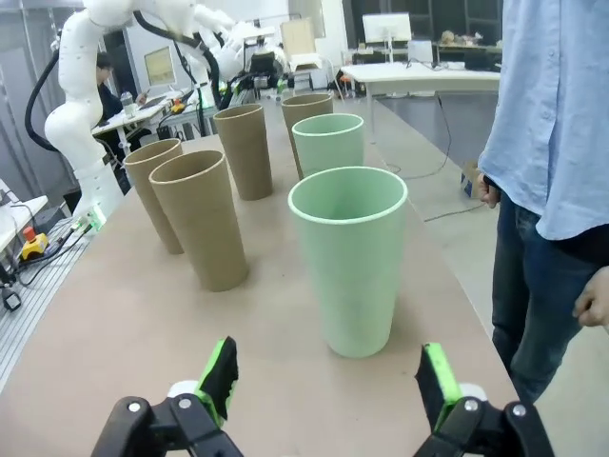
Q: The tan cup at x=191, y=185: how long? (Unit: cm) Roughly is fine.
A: about 17 centimeters
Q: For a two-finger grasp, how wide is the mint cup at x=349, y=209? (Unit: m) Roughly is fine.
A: about 0.07 meters
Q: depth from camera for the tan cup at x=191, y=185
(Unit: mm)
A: about 325 millimeters
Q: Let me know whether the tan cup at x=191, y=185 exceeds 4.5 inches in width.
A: no
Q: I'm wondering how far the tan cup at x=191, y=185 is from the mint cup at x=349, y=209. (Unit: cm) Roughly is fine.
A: about 16 centimeters
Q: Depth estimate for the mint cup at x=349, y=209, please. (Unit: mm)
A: about 294 millimeters
